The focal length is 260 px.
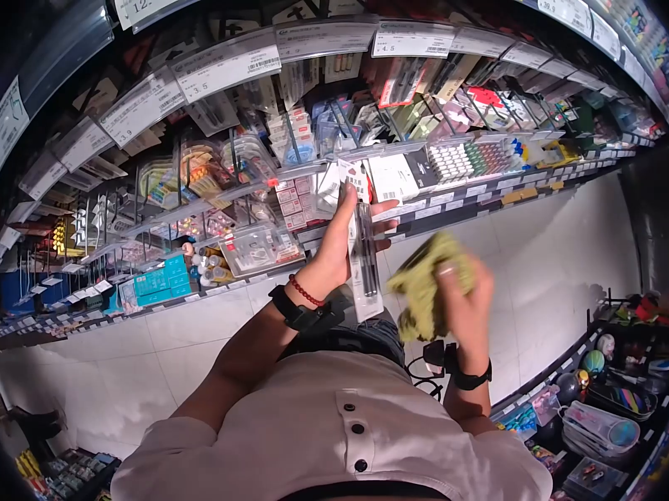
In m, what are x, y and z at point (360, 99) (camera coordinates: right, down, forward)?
(0.054, -0.322, 0.475)

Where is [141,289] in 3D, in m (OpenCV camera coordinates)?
(-0.975, 0.196, 1.020)

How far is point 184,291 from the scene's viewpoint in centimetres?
104.0

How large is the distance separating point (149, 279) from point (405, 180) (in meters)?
1.229

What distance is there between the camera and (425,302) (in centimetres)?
26.1

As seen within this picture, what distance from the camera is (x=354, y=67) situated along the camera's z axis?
37.4 centimetres

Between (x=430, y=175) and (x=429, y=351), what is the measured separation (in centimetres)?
53.9

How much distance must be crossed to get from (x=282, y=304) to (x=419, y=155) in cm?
59.9

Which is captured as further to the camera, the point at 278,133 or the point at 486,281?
the point at 278,133

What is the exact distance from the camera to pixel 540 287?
4.330 ft

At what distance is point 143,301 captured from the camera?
1019mm

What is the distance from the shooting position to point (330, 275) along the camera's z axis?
30.8cm

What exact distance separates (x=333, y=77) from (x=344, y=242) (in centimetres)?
31.3

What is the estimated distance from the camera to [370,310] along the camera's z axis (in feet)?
1.071

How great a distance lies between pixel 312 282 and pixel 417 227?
3.379ft

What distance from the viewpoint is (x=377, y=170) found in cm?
67.3

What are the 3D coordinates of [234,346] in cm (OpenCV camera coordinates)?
(-13.8, 13.1, 31.7)

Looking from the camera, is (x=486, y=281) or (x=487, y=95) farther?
(x=487, y=95)

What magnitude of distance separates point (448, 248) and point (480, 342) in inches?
5.08

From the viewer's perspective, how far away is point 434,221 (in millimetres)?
1220
